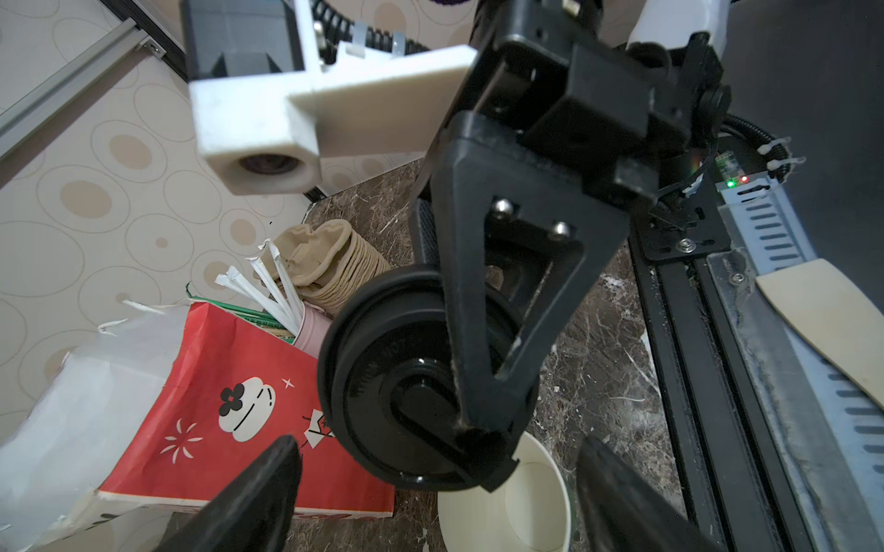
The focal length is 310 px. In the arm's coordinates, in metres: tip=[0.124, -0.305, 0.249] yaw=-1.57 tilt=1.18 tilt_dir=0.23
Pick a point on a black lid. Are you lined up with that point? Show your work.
Black lid: pixel (411, 382)
Going straight down, the gripper lands at: (478, 464)
Gap right in the image ≈ -0.009 m
Gap up in the image ≈ 0.020 m
Image right, in the arm's axes = (cos(yaw), sin(yaw)) = (cos(-1.57), sin(-1.57)) = (0.001, -1.000)
Image up, in the arm's axes = (-sin(yaw), cos(yaw)) = (1.000, 0.001)
Move = gap right · image right + gap up · image up = -0.009 · (0.001, -1.000) + 0.020 · (1.000, 0.001) = (0.020, 0.009) m
Target = tip + move = (0.124, -0.305) + (0.020, 0.009) = (0.144, -0.296) m
Distance to move = √(0.020² + 0.009²) = 0.022 m
Lined up (within 0.02 m)? 0.022 ≥ 0.02, so no
